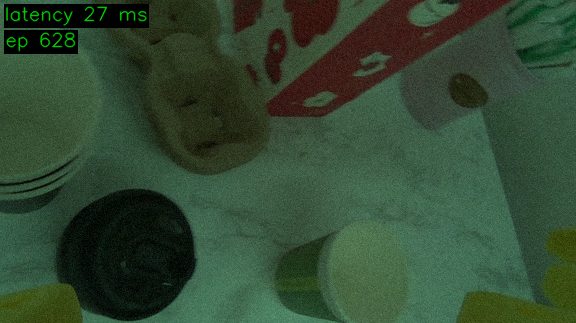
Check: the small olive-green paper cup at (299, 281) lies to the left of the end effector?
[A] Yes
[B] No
[B]
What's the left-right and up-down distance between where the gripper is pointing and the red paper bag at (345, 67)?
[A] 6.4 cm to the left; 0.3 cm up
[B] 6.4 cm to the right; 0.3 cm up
[B]
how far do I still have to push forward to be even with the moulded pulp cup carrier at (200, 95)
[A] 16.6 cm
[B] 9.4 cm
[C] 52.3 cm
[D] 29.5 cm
[D]
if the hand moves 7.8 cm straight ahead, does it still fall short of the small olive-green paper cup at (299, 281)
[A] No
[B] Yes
[B]
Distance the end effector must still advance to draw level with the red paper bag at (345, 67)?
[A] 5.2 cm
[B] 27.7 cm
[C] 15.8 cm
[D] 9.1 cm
[B]
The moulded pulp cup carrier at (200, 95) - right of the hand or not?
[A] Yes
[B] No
[B]
